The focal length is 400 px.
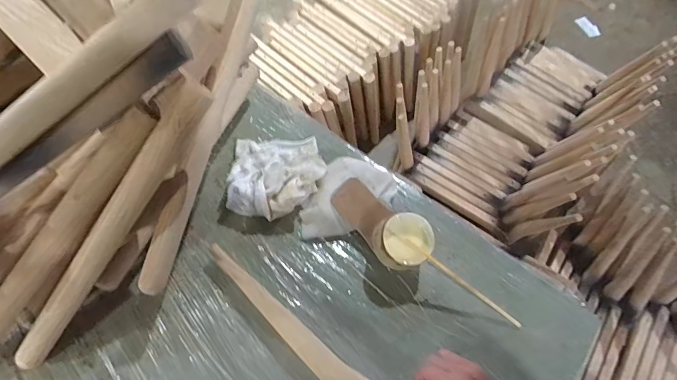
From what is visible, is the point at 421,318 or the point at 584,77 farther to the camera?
the point at 584,77

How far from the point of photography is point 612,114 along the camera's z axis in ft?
3.591

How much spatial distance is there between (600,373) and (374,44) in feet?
3.758

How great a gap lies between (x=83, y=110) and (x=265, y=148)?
11.18 inches

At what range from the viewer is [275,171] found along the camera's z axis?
620 mm

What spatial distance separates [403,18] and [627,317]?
1.164m

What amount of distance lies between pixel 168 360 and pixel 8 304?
0.668 feet

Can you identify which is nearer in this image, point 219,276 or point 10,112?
point 10,112

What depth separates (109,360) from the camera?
0.534m

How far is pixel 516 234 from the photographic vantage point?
1096 mm

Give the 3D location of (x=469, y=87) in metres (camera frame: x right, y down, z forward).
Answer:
(0.419, -0.328, 1.272)

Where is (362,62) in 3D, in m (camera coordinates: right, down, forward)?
(0.081, -0.432, 1.349)

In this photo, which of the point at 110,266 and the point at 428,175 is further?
the point at 428,175

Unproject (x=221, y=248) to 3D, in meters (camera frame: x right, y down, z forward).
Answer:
(-0.175, 0.088, 0.597)

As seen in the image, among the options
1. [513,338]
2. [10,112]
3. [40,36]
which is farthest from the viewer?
[513,338]

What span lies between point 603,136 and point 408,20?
791 mm

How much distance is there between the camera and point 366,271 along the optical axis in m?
0.609

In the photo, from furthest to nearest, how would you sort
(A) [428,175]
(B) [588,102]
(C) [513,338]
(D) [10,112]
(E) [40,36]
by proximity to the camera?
(B) [588,102] > (A) [428,175] > (C) [513,338] > (E) [40,36] > (D) [10,112]

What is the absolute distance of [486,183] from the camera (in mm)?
1188

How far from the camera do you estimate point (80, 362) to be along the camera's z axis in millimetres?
531

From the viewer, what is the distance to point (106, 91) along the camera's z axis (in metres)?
0.452

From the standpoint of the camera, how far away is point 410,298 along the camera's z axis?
59.5 centimetres

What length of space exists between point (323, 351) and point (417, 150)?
81.7 centimetres
